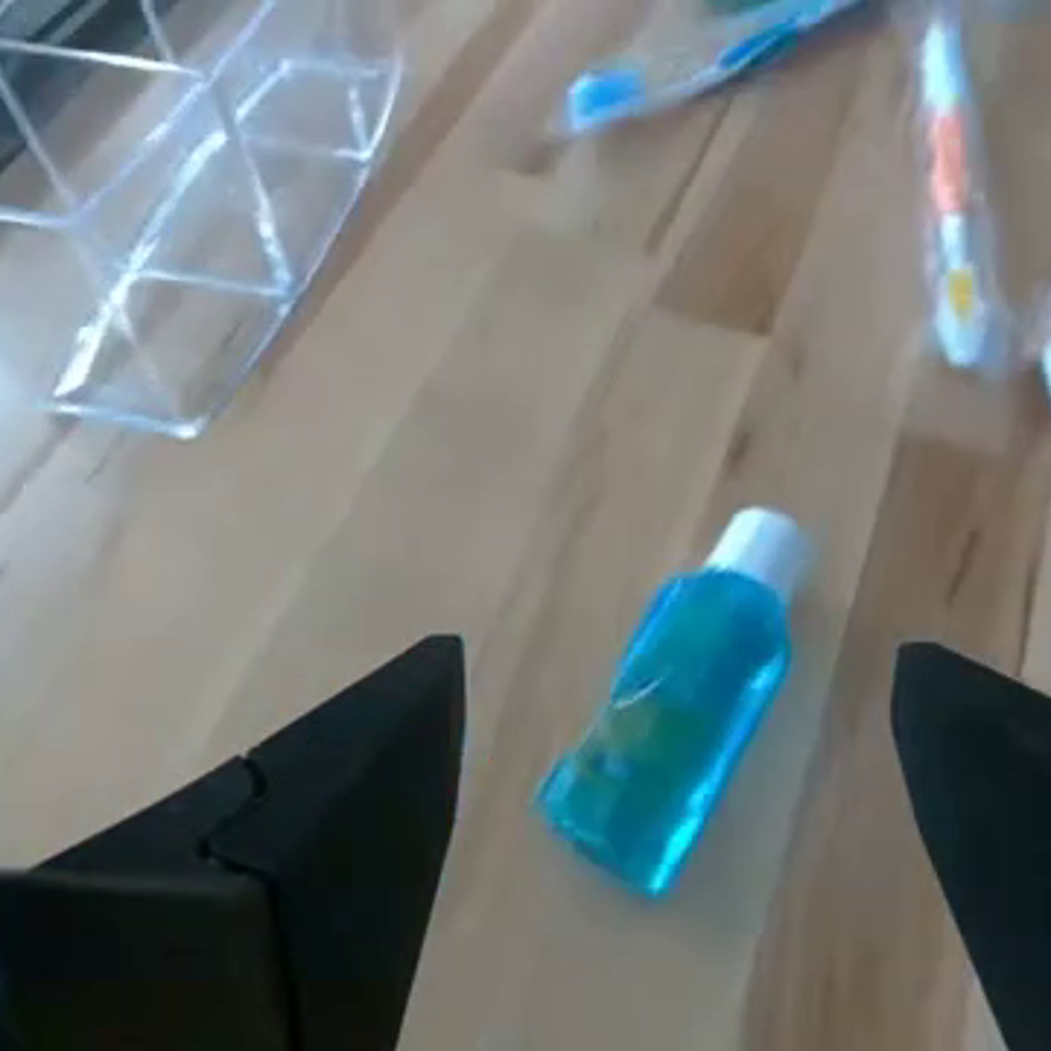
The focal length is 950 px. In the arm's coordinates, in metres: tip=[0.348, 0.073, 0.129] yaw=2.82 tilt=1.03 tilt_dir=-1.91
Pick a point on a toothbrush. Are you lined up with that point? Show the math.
Toothbrush: at (640, 83)
Where the gripper would land, going straight down: (631, 967)
Offset right in the image ≈ 0.008 m
Offset up in the image ≈ 0.292 m
Image right, in the arm's axes = (cos(yaw), sin(yaw)) = (cos(2.82), sin(2.82)) = (-0.949, 0.316)
Image up, in the arm's axes = (-sin(yaw), cos(yaw)) = (-0.316, -0.949)
Move = offset right * image right + offset up * image up = 0.008 * (-0.949, 0.316) + 0.292 * (-0.316, -0.949) = (-0.100, -0.275) m
Goal = tip + move = (0.348, 0.073) + (-0.100, -0.275) = (0.248, -0.202) m
Length of the move = sqrt((-0.100)^2 + (-0.275)^2) = 0.293 m
Lined up (within 0.02 m)? 0.293 >= 0.02, so no
